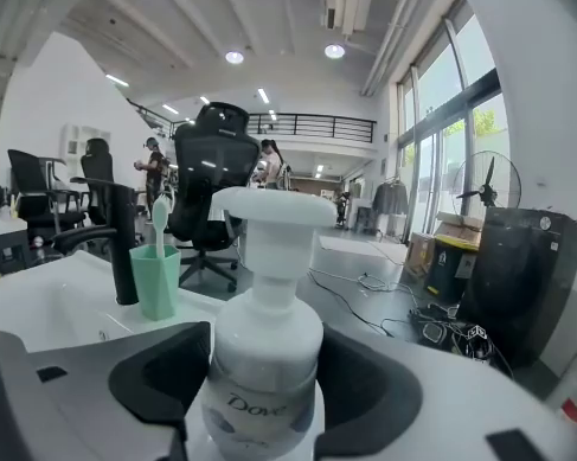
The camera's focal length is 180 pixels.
From where this photo was taken, how far away is the surface at (x=206, y=125)? -> 0.85m.
Let me check the distance from the white pump bottle near (x=263, y=369) to the surface at (x=129, y=155). -> 5.09m.
Which of the white pump bottle near (x=263, y=369) and the surface at (x=129, y=155) is at the front, depth-wise? -> The white pump bottle near (x=263, y=369).
